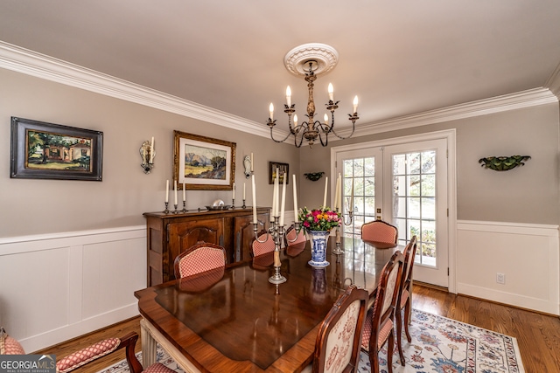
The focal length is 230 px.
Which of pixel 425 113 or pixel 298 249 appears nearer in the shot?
pixel 298 249

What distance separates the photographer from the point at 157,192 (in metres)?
2.66

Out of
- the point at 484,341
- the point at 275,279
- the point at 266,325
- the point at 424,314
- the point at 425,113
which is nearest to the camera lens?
the point at 266,325

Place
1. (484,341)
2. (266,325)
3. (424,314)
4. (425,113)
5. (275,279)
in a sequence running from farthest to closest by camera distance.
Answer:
(425,113) > (424,314) > (484,341) > (275,279) > (266,325)

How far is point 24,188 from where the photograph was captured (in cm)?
187

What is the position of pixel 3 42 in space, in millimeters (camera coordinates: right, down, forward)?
(-2027, -1060, 1705)

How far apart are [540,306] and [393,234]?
67.2 inches

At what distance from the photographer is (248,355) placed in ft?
2.71

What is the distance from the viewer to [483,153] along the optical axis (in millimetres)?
2875

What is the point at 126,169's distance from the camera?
2.41 metres

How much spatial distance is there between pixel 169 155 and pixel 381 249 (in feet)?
8.49

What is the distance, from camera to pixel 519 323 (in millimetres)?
2355

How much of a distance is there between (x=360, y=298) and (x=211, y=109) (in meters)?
2.89

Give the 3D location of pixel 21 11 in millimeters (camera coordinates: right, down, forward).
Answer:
(-1566, -1060, 1406)

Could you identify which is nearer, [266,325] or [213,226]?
[266,325]

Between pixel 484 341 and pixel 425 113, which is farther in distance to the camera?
pixel 425 113

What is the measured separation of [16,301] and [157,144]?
5.75 feet

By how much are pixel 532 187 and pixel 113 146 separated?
4524 mm

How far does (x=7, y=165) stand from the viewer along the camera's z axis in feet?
5.91

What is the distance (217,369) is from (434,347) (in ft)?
7.11

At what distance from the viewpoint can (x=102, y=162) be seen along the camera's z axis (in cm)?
225

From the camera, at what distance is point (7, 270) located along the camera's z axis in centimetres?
180

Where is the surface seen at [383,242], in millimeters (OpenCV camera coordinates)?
(1237, 668, 2770)
